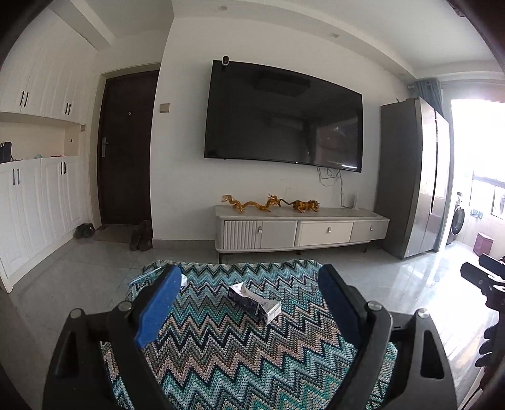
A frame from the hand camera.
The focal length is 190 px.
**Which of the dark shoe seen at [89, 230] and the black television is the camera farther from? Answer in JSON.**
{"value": "dark shoe"}

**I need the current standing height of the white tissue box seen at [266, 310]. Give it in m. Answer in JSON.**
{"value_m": 0.04}

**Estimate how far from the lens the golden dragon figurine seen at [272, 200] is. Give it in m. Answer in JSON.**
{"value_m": 1.62}

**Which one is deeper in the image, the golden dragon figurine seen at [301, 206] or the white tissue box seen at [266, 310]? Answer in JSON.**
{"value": "golden dragon figurine"}

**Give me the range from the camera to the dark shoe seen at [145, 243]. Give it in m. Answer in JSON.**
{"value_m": 1.60}

